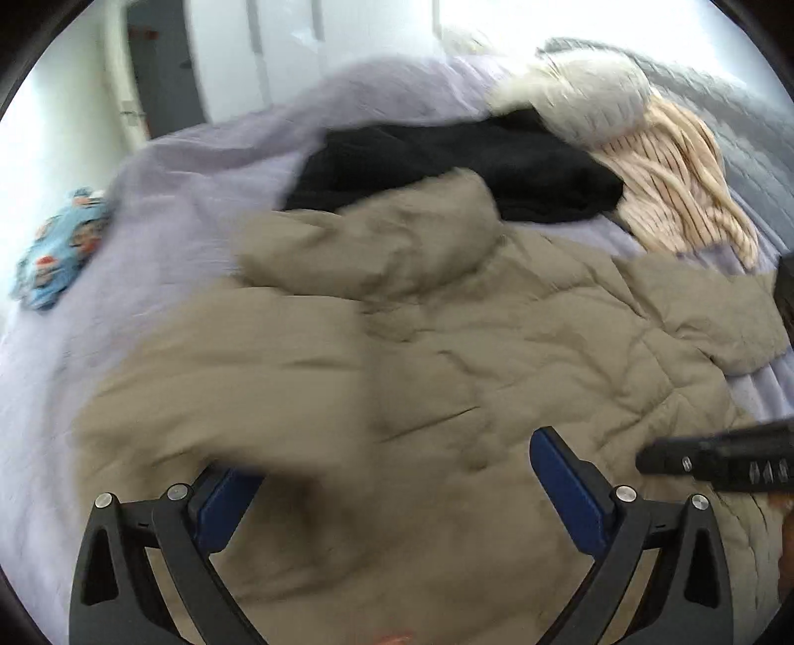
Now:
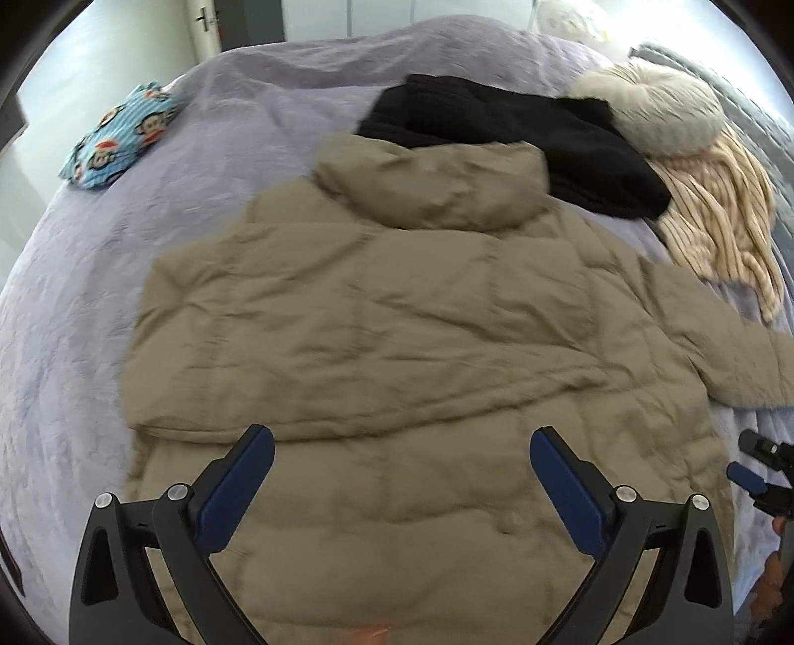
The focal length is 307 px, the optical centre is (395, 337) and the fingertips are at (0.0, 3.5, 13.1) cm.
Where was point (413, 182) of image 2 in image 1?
[344, 254]
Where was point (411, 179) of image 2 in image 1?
[342, 252]
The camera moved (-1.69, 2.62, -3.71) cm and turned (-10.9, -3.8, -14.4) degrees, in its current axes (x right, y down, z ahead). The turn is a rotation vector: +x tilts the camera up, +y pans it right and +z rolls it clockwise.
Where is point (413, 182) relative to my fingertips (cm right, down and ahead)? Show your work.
In image 1: (344, 254)
Lens distortion: too large to triangulate
Depth ≈ 24.4 cm
Right of the camera ≈ 1.5 cm
Down from the camera ≈ -13.6 cm
Offset = (right, down, depth) - fingertips = (1.5, -13.6, 24.4) - (0.0, 3.5, 13.1) = (1.5, -17.1, 11.3) cm
Between the fingers? no
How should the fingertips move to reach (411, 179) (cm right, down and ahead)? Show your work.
In image 1: (342, 252)
Lens distortion: too large to triangulate
Depth ≈ 24.4 cm
Right of the camera ≈ 1.4 cm
Down from the camera ≈ -13.9 cm
Offset = (right, down, depth) - fingertips = (1.4, -13.9, 24.4) - (0.0, 3.5, 13.1) = (1.4, -17.4, 11.3) cm
Between the fingers? no
